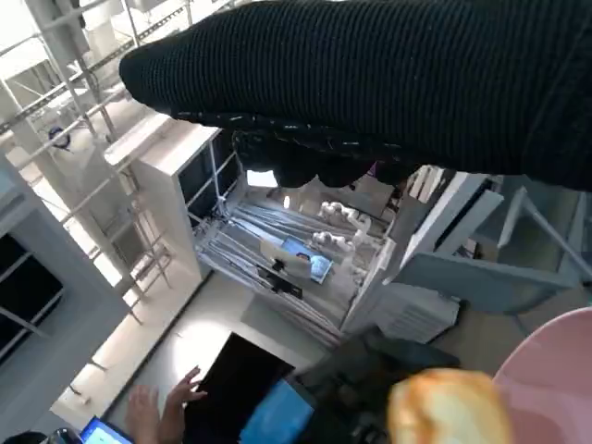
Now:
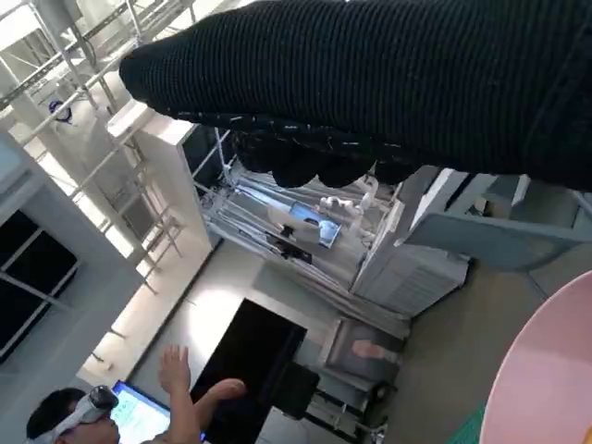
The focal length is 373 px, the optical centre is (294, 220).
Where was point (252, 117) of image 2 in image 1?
on the gripper
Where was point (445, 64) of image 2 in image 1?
on the gripper
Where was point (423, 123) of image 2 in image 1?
on the gripper
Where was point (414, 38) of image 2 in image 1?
on the gripper
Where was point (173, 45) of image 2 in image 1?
on the gripper
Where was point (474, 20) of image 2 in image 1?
on the gripper
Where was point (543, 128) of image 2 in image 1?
on the gripper
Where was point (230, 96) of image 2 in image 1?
on the gripper
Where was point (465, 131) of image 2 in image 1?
on the gripper
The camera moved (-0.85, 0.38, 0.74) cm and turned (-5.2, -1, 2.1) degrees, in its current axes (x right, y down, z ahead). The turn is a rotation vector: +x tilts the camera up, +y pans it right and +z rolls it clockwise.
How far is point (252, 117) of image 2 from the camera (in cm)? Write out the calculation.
In image 1: it moves with the camera, so can't triangulate
Depth ≈ 8.2 cm
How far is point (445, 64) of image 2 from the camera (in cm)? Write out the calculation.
In image 1: it moves with the camera, so can't triangulate
Depth ≈ 6.2 cm
